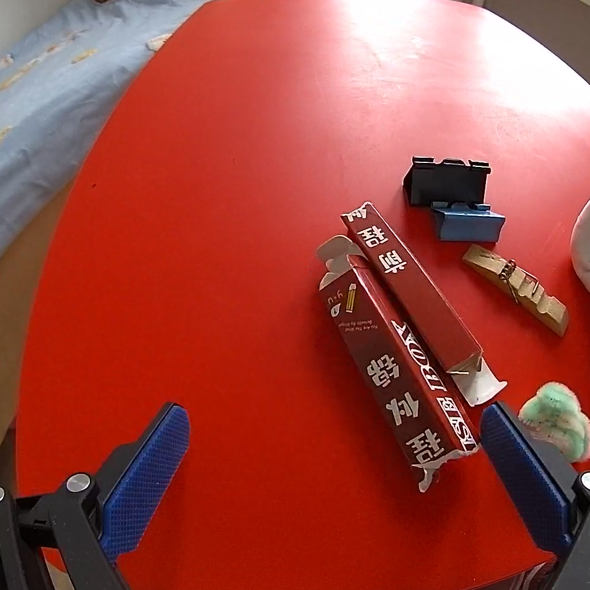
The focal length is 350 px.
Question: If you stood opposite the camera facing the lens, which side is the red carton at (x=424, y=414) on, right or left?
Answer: Left

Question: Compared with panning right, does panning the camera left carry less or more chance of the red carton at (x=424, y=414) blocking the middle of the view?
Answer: Less

